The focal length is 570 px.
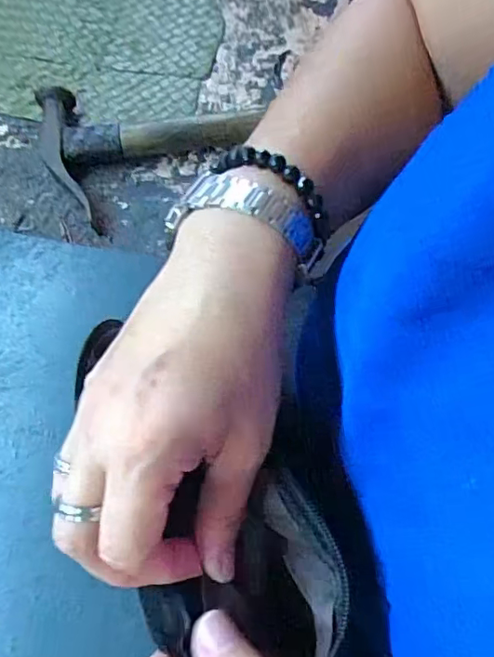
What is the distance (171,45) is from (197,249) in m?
0.37

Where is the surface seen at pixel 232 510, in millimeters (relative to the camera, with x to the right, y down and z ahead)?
(-6, 71, 218)

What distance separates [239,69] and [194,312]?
37.1cm

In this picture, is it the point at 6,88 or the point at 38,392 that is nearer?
the point at 38,392

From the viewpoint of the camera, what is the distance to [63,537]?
199mm

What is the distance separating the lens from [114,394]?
0.643 feet

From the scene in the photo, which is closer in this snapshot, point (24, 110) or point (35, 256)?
point (35, 256)

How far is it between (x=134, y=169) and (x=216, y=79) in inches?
4.62

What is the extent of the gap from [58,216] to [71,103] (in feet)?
0.34

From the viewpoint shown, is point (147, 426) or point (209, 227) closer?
point (147, 426)

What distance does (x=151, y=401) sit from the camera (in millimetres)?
190

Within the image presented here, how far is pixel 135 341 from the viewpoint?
0.687 feet

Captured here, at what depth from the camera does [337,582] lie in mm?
207

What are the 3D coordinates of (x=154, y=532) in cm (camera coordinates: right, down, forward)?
(-3.2, 7.1, 19.2)

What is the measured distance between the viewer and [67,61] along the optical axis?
515 mm

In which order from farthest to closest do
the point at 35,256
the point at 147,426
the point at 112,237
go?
the point at 112,237 > the point at 35,256 > the point at 147,426

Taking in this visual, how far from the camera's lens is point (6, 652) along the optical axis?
0.958 feet

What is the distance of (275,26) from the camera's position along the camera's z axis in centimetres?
52.5

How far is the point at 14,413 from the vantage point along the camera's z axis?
0.35m

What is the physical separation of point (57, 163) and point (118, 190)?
0.05m

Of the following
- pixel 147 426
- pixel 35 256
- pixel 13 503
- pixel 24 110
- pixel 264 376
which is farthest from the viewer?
pixel 24 110

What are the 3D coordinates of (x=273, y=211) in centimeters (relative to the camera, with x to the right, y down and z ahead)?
(1.0, -4.5, 22.3)

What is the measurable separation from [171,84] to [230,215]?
32.4cm
